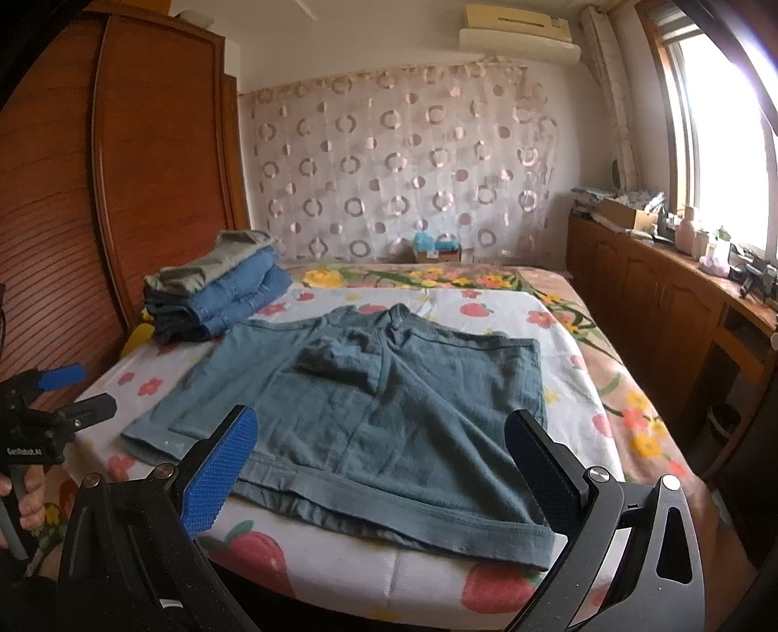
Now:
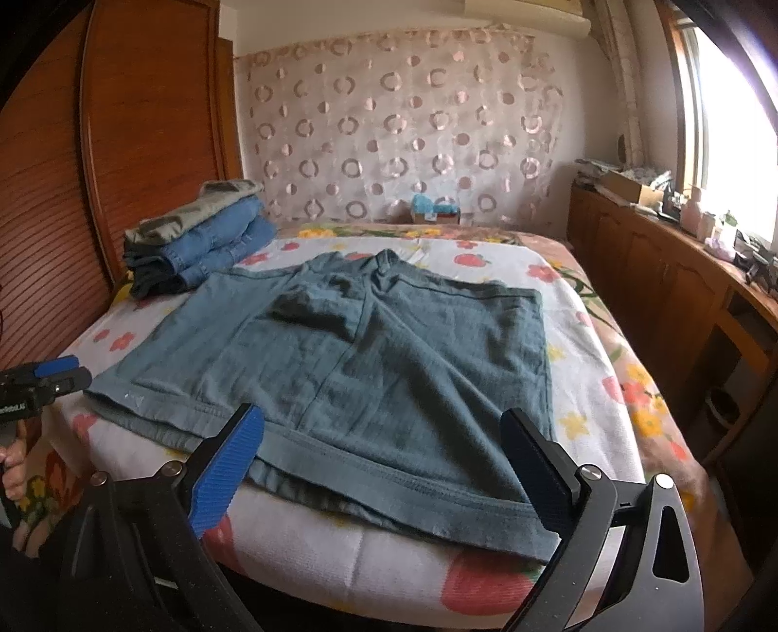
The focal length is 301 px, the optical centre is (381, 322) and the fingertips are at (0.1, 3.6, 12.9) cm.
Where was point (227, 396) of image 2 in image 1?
[267, 444]
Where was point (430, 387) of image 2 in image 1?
[445, 434]
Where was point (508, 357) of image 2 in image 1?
[510, 403]
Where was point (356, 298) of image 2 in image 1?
[374, 353]
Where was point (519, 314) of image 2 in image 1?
[519, 364]
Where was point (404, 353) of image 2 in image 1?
[422, 405]
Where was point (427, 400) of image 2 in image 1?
[443, 446]
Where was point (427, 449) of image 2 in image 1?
[445, 485]
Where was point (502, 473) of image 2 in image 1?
[506, 501]
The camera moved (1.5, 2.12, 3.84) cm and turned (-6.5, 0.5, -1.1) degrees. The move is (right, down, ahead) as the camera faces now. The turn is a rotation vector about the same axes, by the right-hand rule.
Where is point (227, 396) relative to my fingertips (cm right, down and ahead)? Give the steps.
Match in image 1: (267, 444)
Lens distortion: too large to triangulate
Estimated depth ~ 20.5 cm
Right of the camera ~ -11.8 cm
Down from the camera ~ 5.7 cm
Offset = (right, down, depth) - fingertips = (-11.8, 5.7, 20.5) - (0.1, 3.6, 12.9) = (-11.9, 2.1, 7.6) cm
Would the fingertips close on that exact spot? no
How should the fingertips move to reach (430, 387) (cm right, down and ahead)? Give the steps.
Match in image 1: (445, 434)
Lens distortion: too large to triangulate
Estimated depth ~ 19.4 cm
Right of the camera = (x - centre x) * depth / focal length = (430 - 381) * 19.4 / 301 = 3.2 cm
Down from the camera = (y - centre y) * depth / focal length = (387 - 322) * 19.4 / 301 = 4.2 cm
Offset = (right, down, depth) - fingertips = (3.2, 4.2, 19.4) - (0.1, 3.6, 12.9) = (3.1, 0.6, 6.5) cm
Would the fingertips close on that exact spot? no
